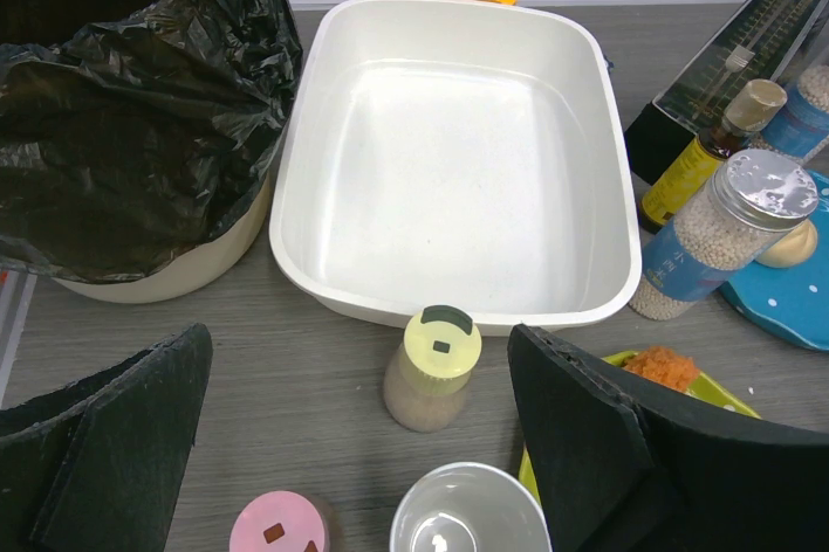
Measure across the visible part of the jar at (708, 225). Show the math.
Real span ~ 5.7 cm
Edge pixels: (689, 201), (740, 267)
Span in the image = sqrt((740 - 689)**2 + (267 - 201)**2) = 83 px
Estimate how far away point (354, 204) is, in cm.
47.7
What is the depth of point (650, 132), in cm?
48.4
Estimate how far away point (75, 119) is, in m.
0.226
